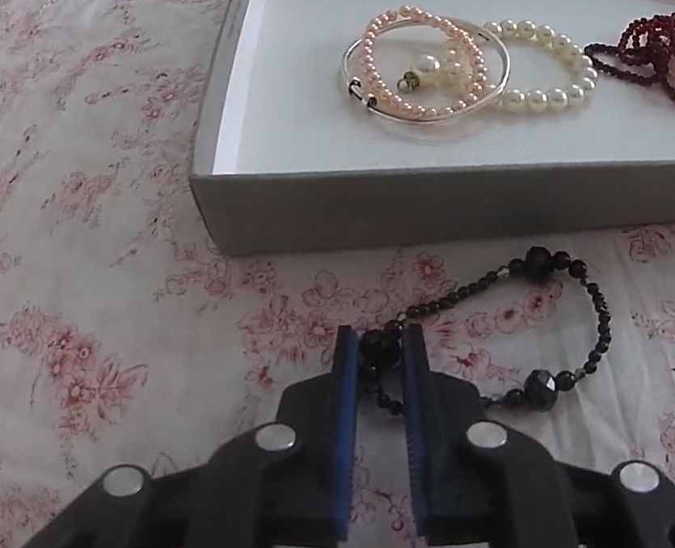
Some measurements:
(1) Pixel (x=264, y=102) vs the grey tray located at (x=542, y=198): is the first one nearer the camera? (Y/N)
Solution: N
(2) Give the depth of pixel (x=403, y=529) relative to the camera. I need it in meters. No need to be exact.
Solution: Approximately 0.11 m.
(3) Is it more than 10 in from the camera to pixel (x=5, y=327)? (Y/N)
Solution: N
